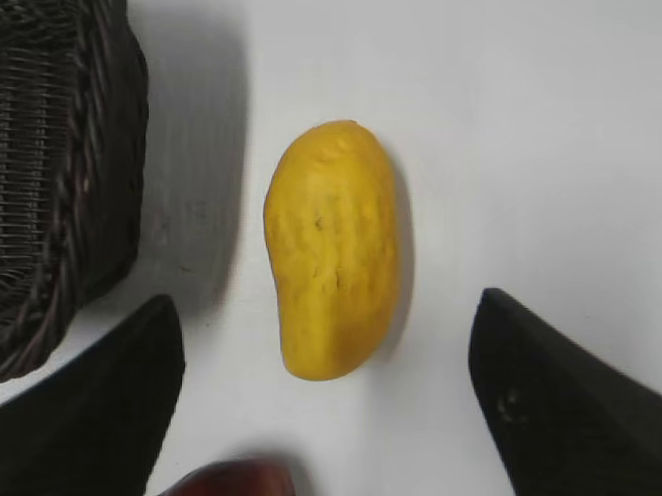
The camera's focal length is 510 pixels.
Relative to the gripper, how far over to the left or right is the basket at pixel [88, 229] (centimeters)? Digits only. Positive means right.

-8.2

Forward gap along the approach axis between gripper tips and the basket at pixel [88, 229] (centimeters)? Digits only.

6.5

